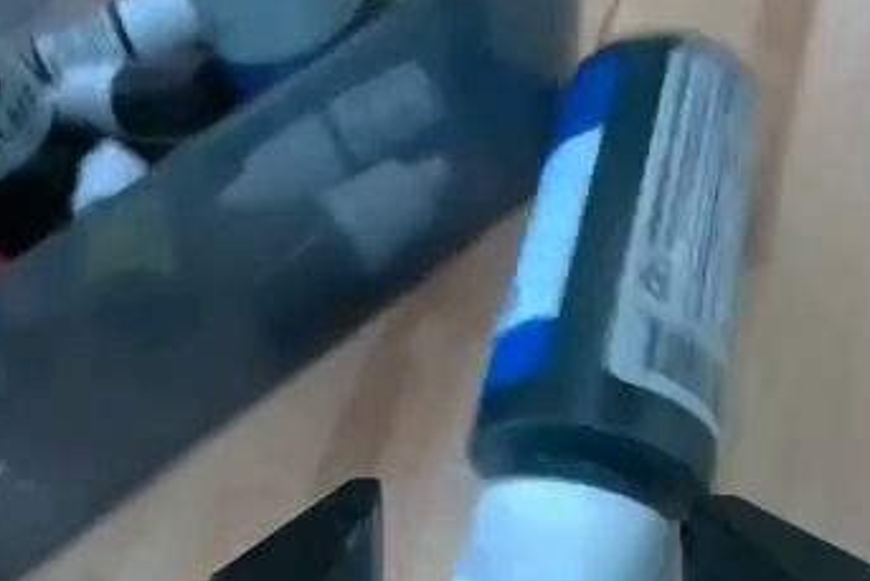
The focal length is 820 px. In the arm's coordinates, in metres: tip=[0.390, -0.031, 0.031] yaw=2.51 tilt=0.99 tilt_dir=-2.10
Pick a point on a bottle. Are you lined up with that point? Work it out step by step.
Bottle: at (599, 397)
Spot straight below the gripper: (539, 519)
Error right in the image ≈ 0.009 m
Error up in the image ≈ 0.009 m
Image right, in the arm's axes = (cos(yaw), sin(yaw)) = (cos(2.51), sin(2.51)) = (-0.807, 0.590)
Image up, in the arm's axes = (-sin(yaw), cos(yaw)) = (-0.590, -0.807)
Move = error right × image right + error up × image up = 0.009 × (-0.807, 0.590) + 0.009 × (-0.590, -0.807) = (-0.013, -0.002) m
Target = tip + move = (0.390, -0.031) + (-0.013, -0.002) = (0.377, -0.033) m
Distance to move = √((-0.013)² + (-0.002)²) = 0.013 m
Lined up (within 0.02 m)? 0.013 < 0.02, so yes
